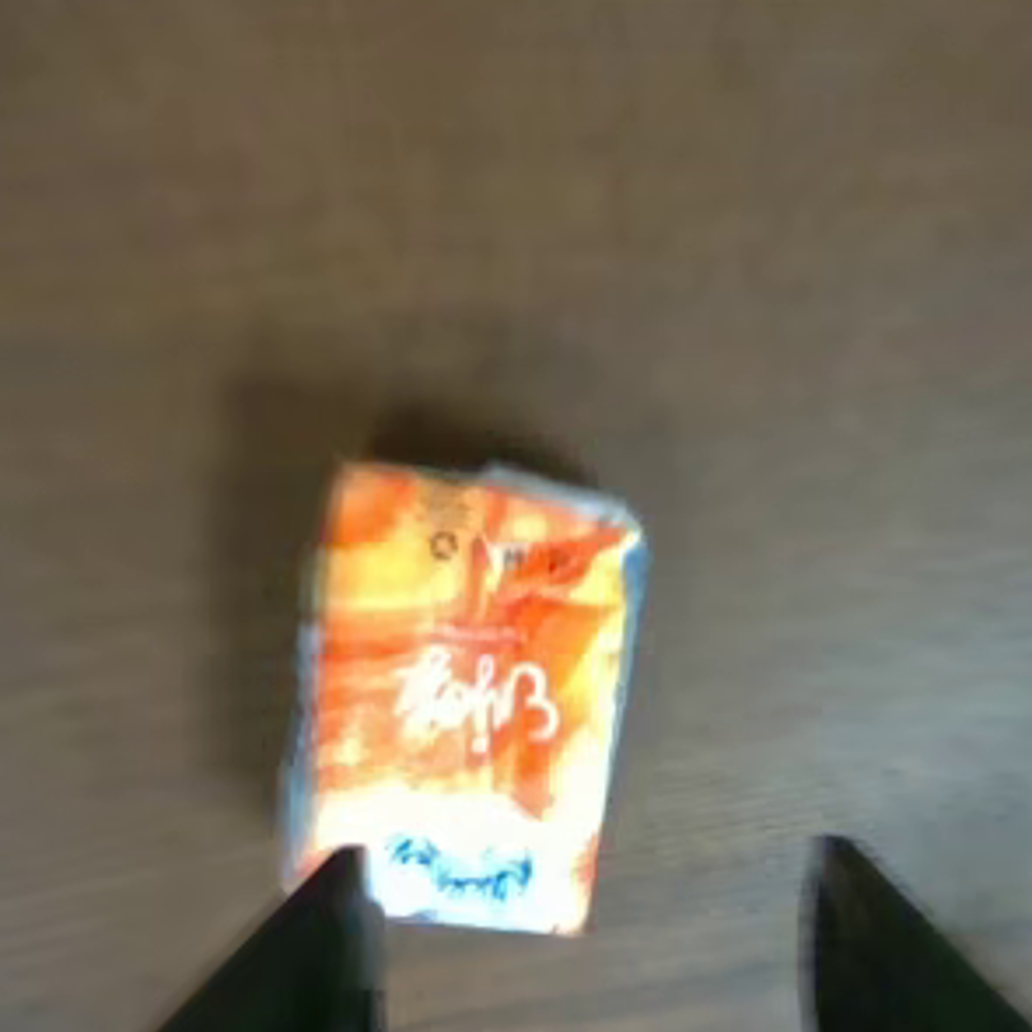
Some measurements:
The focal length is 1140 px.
What is the distance between the camera and the snack bag (millimeters)? A rough figure will do. Leave out the unit. Answer: 186
How wide must the gripper open to fit around the snack bag (millimeters)? A rough figure will do. Leave out the unit. Answer: 53
Guess the length of the snack bag. In millimeters, please. A rough figure will do. Leave out the unit. Answer: 76
